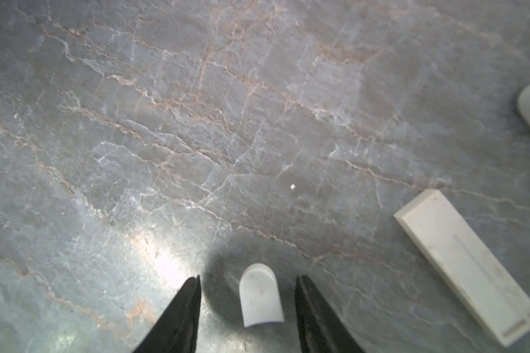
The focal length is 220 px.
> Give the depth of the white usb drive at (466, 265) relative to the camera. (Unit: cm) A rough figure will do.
8
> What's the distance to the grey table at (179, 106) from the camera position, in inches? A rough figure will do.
4
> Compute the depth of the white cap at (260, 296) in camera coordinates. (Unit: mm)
93
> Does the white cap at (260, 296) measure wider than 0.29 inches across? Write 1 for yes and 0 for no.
1
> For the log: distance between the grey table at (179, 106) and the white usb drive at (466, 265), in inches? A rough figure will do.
5
